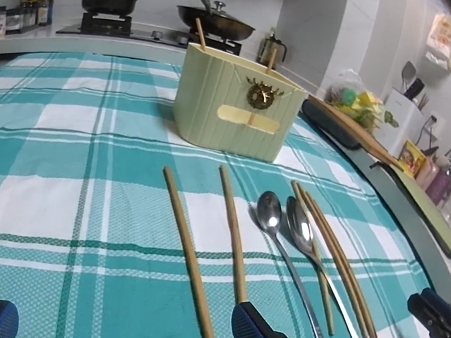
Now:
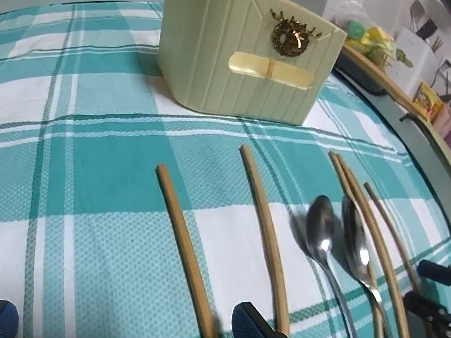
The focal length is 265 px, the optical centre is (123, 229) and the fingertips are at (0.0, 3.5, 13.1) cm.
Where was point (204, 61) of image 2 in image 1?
[201, 111]
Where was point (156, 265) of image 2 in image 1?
[158, 212]
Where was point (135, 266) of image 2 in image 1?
[146, 209]
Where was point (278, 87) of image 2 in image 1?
[252, 131]
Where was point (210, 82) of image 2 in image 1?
[204, 125]
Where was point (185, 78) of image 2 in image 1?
[188, 122]
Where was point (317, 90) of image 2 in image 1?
[282, 135]
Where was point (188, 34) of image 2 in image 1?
[194, 92]
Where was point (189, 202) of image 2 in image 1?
[181, 187]
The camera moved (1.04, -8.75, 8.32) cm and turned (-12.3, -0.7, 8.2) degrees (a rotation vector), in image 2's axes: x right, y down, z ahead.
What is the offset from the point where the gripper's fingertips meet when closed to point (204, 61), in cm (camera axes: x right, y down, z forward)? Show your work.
Match in image 1: (201, 111)
Lens distortion: too large to triangulate
Depth by eye ≈ 17.2 cm
Right of the camera ≈ 6.4 cm
Down from the camera ≈ -13.3 cm
Offset = (right, down, depth) - fingertips = (6.4, -13.3, 17.2) - (0.0, 3.5, 13.1) = (6.4, -16.8, 4.1) cm
Would the fingertips close on that exact spot? no
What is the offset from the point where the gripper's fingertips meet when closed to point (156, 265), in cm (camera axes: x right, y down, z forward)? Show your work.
Match in image 1: (158, 212)
Lens distortion: small
Corrected for the turn = (158, 212) rotated by (12.3, 0.7, -8.2) degrees = (156, 148)
Parallax in y = 148 - 265 = -117 px
Pixels from centre = 148 - 229 = -81 px
Depth = (focal length × move down - pixels from centre × move ahead) / parallax = (265 × (-8.75) - (-81) × 8.32) / (-117) = (-2318.75 - (-673.92)) / (-117) = -1644.83 / (-117) = 14.1 cm
Right of the camera = (x - centre x) × depth / focal length = (156 - 123) × 14.1 / 265 = 1.8 cm
Down from the camera = (y - centre y) × depth / focal length = (265 - 229) × 14.1 / 265 = 1.9 cm
Offset = (right, down, depth) - fingertips = (1.8, 1.9, 14.1) - (0.0, 3.5, 13.1) = (1.8, -1.6, 1.0) cm
Would the fingertips close on that exact spot? maybe
